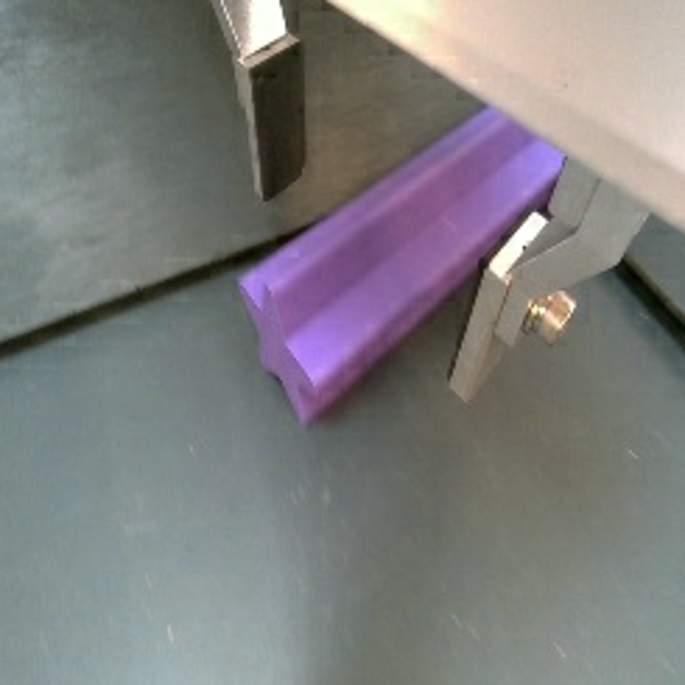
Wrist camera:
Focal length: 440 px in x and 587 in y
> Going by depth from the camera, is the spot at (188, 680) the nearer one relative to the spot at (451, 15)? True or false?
False.
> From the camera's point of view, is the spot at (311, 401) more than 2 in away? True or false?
True.
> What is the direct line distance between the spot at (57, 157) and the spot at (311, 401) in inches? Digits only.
4.6
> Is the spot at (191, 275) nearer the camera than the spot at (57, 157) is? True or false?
False.
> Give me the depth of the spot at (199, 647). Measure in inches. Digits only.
4.7
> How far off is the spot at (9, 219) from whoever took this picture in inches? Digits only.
6.1
